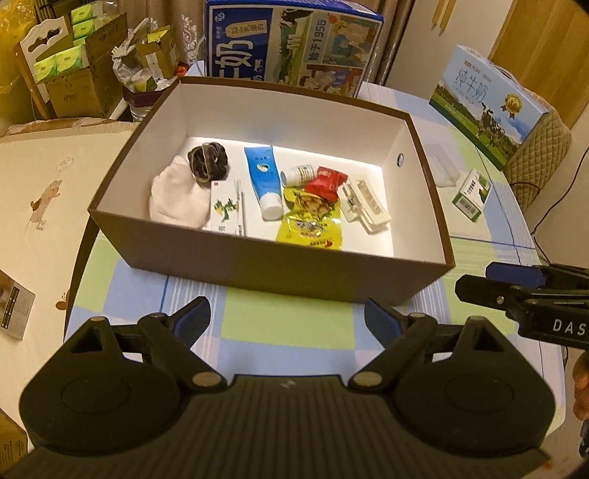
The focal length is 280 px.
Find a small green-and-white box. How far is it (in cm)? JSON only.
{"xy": [471, 196], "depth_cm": 40.3}
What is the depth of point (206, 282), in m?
0.298
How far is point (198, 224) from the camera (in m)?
0.323
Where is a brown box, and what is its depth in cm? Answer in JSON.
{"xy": [297, 110], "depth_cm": 36.6}
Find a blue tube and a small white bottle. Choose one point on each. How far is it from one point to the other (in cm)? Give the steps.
Blue tube: pixel (264, 177), depth ≈ 37.8 cm
Small white bottle: pixel (299, 175), depth ≈ 37.1 cm
Gap across the image ≈ 4.8 cm
Depth gap = 37.8 - 37.1 = 0.7 cm
Straight-line distance = √(gap across the image² + depth gap²) = √(4.8² + 0.7²) = 4.9 cm
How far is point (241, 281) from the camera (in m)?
0.282
